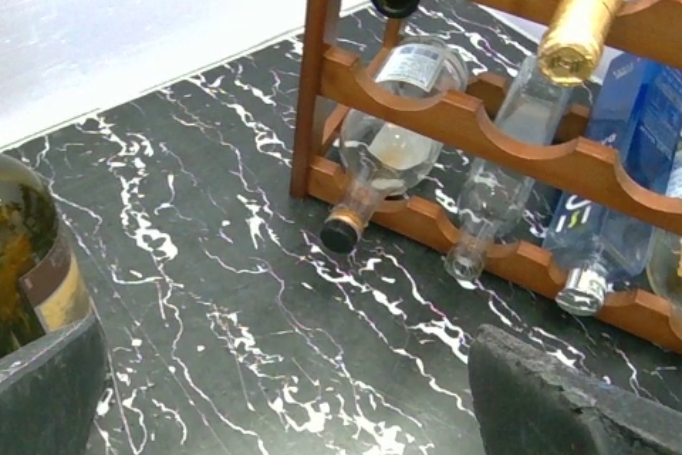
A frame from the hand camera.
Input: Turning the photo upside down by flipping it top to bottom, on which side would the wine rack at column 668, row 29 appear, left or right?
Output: right
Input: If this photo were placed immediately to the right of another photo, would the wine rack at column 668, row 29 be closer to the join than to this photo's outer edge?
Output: no
